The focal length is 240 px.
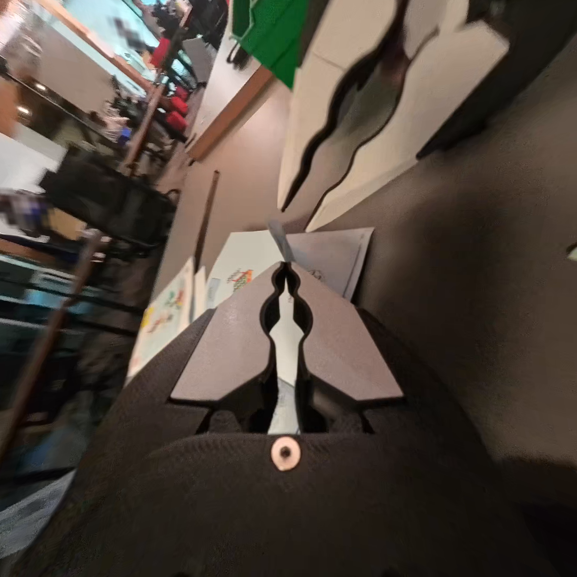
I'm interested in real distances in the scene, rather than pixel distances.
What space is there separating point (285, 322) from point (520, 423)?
0.133 metres

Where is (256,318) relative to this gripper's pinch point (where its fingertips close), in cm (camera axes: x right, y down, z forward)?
(-1.2, 2.6, -6.1)

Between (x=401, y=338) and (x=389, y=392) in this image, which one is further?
(x=401, y=338)

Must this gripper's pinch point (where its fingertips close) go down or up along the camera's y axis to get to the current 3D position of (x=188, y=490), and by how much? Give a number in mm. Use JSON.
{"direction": "down", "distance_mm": 53}

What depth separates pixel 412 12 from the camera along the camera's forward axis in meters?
0.102

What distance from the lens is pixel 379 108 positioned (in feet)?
0.698

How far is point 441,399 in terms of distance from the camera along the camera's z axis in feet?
0.212

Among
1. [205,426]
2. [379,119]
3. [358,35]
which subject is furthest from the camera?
[379,119]

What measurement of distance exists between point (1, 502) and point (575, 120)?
6984 mm

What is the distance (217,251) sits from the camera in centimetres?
33.8

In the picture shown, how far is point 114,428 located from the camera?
0.058 meters

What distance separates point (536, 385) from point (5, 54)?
25.211 feet

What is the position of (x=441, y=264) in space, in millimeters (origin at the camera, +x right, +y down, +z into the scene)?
(85, -13, 135)

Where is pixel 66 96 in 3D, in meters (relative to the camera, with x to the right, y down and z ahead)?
(-4.574, -3.955, 4.990)

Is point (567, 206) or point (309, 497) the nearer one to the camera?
point (309, 497)

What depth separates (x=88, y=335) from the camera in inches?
172.67

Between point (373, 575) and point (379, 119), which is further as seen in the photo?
point (379, 119)

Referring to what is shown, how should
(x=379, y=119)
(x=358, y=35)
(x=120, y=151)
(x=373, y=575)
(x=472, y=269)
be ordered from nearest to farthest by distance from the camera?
(x=373, y=575) < (x=358, y=35) < (x=472, y=269) < (x=379, y=119) < (x=120, y=151)

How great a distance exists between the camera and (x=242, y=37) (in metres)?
0.253

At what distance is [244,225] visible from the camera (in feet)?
1.013

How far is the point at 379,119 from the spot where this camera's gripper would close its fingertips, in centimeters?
16.2

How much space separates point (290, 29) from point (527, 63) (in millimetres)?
267

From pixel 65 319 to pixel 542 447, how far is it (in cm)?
250.2

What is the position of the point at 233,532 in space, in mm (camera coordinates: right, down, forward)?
(-9, 41, 40)

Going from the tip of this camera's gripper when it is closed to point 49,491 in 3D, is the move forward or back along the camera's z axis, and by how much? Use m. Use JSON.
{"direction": "forward", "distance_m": 1.289}

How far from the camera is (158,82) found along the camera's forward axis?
4.134 meters

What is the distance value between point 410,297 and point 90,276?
2.300m
